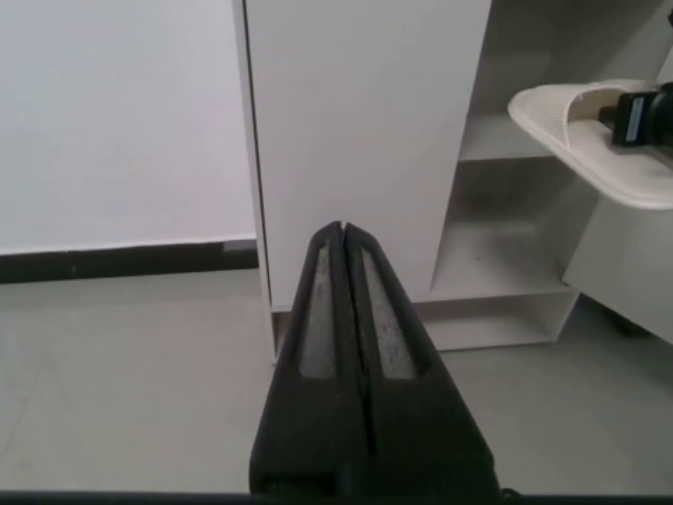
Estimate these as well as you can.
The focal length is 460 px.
**Could you estimate how far the floor at <69, 379> is from the camera, in centimeters? Tell me briefly.**
Somewhere near 67.6 cm.

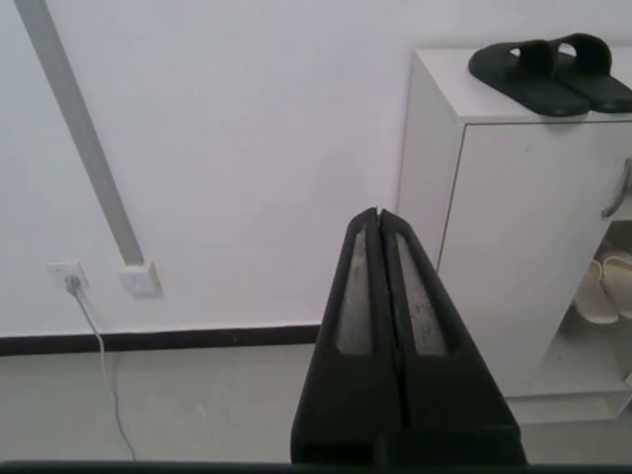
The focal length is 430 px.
**Could you estimate how far the pale slippers at <608, 290> is from the camera, in centimeters? Tell me briefly.**
Somewhere near 74.7 cm.

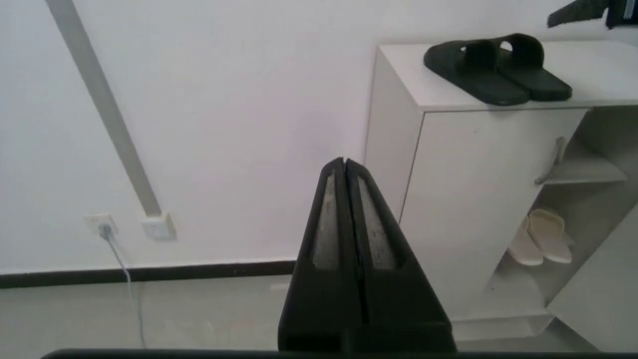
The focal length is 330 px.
**Could you estimate how far the cabinet at <478, 179> is from the camera, in centimeters? Tell me briefly.**
Somewhere near 48.5 cm.

